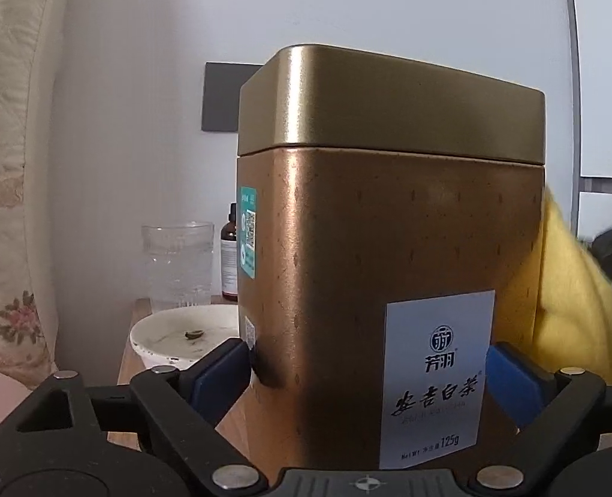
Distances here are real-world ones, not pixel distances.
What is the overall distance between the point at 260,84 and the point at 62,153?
0.44m

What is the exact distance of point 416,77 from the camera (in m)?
0.11

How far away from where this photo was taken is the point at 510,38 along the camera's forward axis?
615mm

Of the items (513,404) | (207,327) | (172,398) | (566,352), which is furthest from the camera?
(207,327)

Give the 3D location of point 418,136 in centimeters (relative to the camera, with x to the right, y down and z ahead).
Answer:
(2.9, -2.9, 11.4)

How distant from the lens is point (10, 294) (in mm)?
375

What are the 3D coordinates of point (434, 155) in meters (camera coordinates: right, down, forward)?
(0.034, -0.025, 0.117)

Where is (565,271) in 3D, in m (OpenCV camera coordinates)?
(0.082, 0.008, 0.130)

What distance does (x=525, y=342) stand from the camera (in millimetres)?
135

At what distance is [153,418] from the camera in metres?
0.08

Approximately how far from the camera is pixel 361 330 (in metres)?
0.12

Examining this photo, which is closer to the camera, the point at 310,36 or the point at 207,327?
the point at 207,327

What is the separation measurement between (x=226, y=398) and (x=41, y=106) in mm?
425

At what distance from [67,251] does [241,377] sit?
0.44 m

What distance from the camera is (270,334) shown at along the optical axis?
121mm

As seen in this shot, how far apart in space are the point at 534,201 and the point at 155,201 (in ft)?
1.49

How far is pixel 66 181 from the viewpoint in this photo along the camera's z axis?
1.540 feet

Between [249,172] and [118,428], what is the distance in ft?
0.25

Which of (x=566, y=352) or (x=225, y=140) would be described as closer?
(x=566, y=352)

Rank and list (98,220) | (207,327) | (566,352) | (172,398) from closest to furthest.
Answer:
(172,398)
(566,352)
(207,327)
(98,220)

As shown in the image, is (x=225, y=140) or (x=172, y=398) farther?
(x=225, y=140)

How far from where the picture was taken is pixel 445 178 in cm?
11.8
